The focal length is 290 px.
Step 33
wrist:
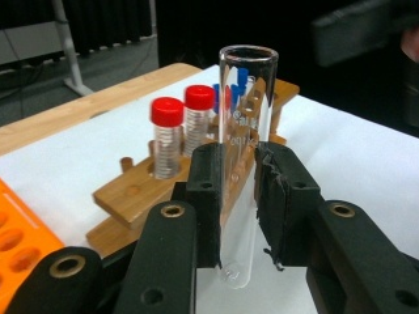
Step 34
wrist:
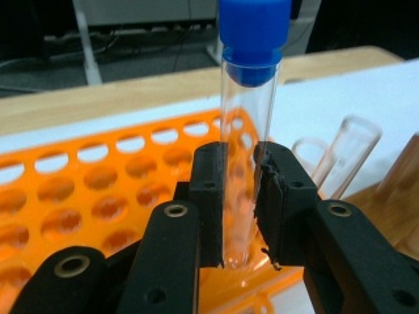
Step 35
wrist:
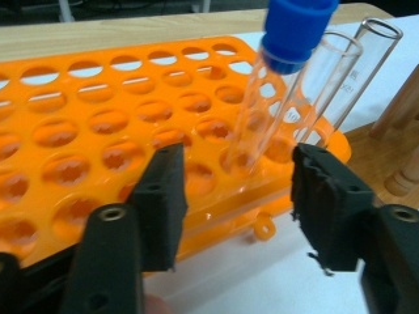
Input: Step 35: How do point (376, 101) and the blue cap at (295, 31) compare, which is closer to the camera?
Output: the blue cap at (295, 31)
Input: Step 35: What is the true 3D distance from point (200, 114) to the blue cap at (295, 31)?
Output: 81 mm
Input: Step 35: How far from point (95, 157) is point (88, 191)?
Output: 17 mm
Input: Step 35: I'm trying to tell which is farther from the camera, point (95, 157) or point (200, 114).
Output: point (200, 114)
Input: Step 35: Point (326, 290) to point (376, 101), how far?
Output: 198 mm
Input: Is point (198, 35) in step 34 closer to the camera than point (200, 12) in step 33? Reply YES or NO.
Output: NO
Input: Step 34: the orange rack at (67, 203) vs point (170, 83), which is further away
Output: point (170, 83)
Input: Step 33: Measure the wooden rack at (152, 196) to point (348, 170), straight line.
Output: 259 mm
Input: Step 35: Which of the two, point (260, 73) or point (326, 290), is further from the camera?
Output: point (326, 290)
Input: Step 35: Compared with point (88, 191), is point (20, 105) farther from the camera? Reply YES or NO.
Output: YES
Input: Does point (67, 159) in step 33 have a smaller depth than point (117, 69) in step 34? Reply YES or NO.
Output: YES
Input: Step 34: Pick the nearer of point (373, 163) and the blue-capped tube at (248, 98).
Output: the blue-capped tube at (248, 98)
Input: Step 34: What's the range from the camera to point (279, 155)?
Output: 93 mm
